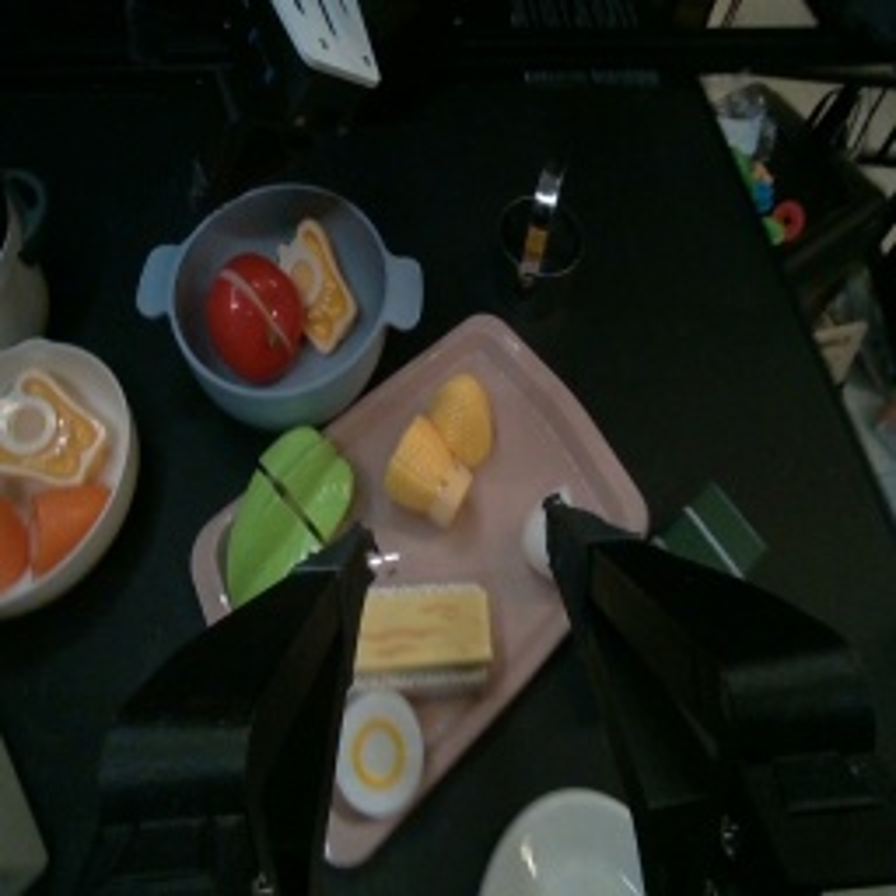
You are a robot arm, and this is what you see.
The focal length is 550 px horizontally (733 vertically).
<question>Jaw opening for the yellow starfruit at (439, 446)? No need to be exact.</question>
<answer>That'd be about 4 centimeters.</answer>
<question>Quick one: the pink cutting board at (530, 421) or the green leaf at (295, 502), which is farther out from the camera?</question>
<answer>The pink cutting board is further away.</answer>
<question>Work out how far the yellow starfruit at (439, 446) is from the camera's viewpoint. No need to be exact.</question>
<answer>I'd estimate 32 centimeters.</answer>
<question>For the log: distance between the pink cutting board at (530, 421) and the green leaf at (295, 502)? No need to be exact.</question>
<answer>16 centimeters or so.</answer>
